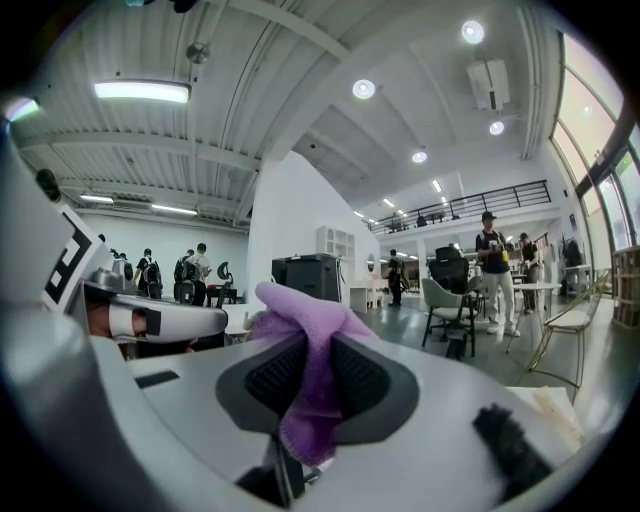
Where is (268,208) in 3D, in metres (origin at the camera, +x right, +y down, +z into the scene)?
(-0.640, -0.579, 1.644)

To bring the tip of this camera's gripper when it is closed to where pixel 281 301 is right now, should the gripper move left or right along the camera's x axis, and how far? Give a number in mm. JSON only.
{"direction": "left", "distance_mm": 27}

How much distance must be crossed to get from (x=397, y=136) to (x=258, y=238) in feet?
19.815

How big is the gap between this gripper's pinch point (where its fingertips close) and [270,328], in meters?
0.039

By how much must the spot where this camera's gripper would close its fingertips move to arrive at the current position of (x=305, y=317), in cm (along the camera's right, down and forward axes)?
(-0.6, -1.0, -0.3)

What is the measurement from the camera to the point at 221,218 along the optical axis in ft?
12.313

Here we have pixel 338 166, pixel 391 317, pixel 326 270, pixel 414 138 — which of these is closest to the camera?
pixel 326 270

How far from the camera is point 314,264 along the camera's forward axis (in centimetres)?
151.2

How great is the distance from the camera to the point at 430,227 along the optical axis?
4.731 m

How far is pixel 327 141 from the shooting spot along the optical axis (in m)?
4.771

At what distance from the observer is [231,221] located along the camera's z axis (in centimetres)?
392.7

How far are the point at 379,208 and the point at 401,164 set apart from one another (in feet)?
8.410

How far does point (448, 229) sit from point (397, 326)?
14.068ft

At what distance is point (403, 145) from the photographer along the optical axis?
457.6 cm

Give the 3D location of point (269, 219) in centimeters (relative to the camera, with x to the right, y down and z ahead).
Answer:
(-62.0, -44.5, 164.2)

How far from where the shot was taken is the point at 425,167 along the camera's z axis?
472.0 centimetres

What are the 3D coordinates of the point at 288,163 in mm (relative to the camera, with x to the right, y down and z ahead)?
(-709, -1916, 2708)

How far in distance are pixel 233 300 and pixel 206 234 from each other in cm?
254.4

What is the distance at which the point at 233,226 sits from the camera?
154.43 inches

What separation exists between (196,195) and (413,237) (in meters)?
6.768

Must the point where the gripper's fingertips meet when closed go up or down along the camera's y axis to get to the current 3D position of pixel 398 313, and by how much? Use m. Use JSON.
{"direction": "down", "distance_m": 1.121}

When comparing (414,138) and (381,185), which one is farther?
(381,185)

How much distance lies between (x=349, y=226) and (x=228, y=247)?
3.403m

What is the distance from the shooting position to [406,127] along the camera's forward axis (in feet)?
12.424

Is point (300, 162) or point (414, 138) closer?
point (300, 162)

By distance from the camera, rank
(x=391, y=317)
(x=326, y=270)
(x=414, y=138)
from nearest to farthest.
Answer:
(x=326, y=270) < (x=391, y=317) < (x=414, y=138)

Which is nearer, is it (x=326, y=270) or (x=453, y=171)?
(x=326, y=270)
